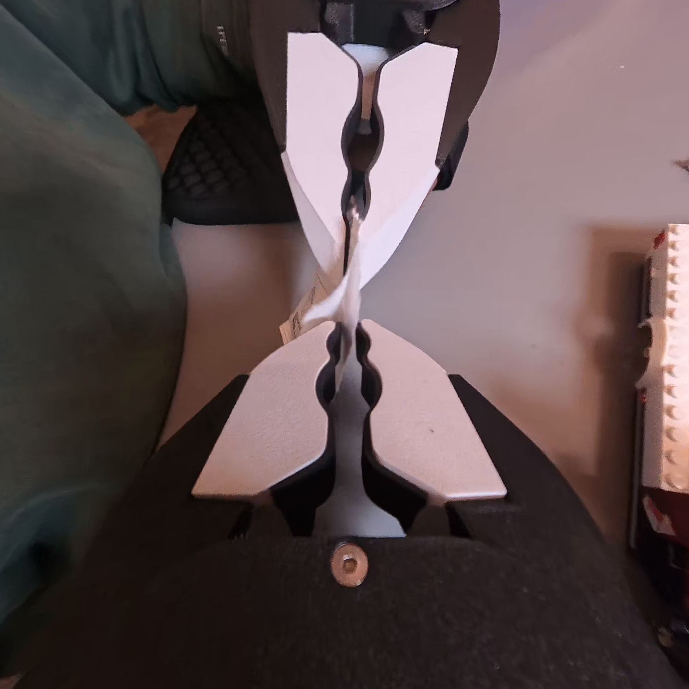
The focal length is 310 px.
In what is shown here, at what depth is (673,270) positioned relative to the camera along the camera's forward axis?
13.1cm

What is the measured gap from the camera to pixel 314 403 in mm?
85

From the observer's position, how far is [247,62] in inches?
9.64

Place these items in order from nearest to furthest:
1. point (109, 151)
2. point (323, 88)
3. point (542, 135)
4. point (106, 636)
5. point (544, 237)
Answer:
point (106, 636) < point (323, 88) < point (544, 237) < point (542, 135) < point (109, 151)

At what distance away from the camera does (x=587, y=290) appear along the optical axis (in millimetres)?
160

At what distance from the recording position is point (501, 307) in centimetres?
17.0

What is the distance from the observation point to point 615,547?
12.6 cm

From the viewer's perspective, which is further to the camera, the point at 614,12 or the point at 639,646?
the point at 614,12

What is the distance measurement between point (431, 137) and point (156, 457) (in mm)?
135

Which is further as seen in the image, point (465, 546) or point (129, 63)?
point (129, 63)

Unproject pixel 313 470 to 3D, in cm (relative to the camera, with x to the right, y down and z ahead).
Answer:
(-0.7, 2.8, 6.9)

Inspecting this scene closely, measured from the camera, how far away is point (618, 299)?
0.154 metres

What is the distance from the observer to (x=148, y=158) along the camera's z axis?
0.834ft

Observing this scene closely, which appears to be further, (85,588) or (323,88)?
(323,88)

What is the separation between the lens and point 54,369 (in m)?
0.165

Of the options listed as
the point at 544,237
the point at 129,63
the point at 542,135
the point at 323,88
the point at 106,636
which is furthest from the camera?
the point at 129,63

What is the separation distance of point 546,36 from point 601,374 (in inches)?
9.54

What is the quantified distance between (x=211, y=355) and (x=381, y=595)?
0.659ft

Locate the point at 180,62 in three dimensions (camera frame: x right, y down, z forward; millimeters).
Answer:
(-136, -232, 263)

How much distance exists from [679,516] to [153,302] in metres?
0.280

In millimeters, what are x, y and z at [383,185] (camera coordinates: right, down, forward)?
(15, -60, 119)

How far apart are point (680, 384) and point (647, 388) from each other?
0.012 m

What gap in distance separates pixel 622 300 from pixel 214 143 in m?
0.305
